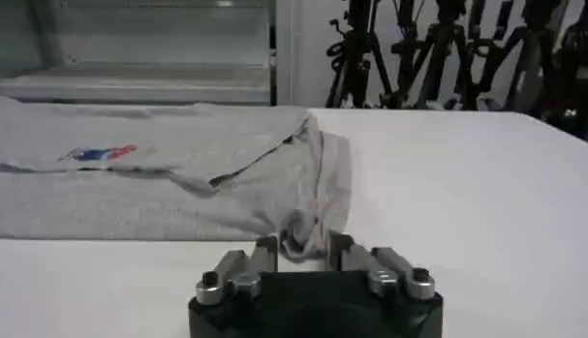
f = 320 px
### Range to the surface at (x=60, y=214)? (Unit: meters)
0.266 m

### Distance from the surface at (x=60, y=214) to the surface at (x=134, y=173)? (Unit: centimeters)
7.8 cm

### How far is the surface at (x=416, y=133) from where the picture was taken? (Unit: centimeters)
45.2 cm

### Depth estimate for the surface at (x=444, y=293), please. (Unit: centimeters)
19.5 cm

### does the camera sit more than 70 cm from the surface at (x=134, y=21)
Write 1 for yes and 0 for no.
1

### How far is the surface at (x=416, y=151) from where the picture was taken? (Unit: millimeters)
395 mm

